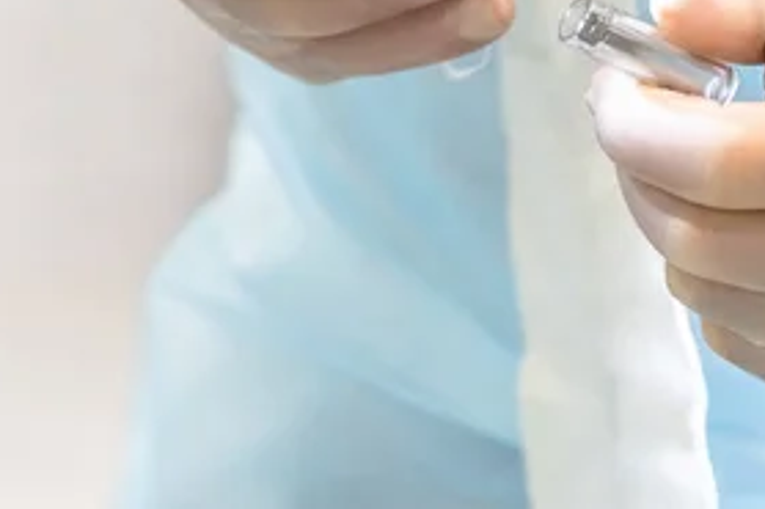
**In this picture, how far from the camera is the transparent vial at <642, 50>? No need to be exact. Tell me briefly.**
Looks like 61 cm.

**Could you tell me the width of the transparent vial at <642, 50>? No need to be exact. Tell me briefly.**
I'd put it at 1 cm.

**Roughly how long would you say the transparent vial at <642, 50> is? No need to be exact. Tell me briefly.**
It's about 4 cm long.

